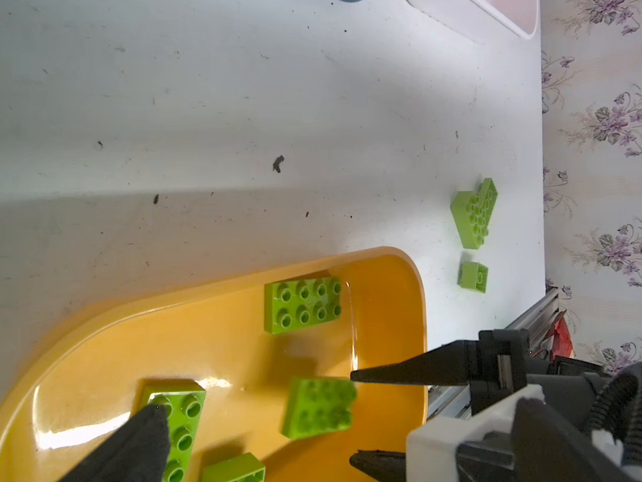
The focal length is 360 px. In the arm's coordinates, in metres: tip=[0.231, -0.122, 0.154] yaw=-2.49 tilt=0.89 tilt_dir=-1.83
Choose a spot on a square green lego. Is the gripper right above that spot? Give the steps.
Square green lego: pixel (232, 479)
Spot straight below the gripper: (165, 322)
Offset right in the picture ≈ 0.032 m
Offset up in the picture ≈ -0.088 m
Picture right, in the arm's axes = (cos(yaw), sin(yaw)) = (cos(-2.49), sin(-2.49)) = (-0.795, -0.606)
Picture up, in the arm's axes = (-sin(yaw), cos(yaw)) = (0.606, -0.795)
Move = offset right × picture right + offset up × picture up = 0.032 × (-0.795, -0.606) + (-0.088) × (0.606, -0.795) = (-0.079, 0.051) m
Goal = tip + move = (0.231, -0.122) + (-0.079, 0.051) = (0.152, -0.071) m
Length of the move = √((-0.079)² + 0.051²) = 0.094 m
Lined up (within 0.02 m)? 0.094 ≥ 0.02, so no
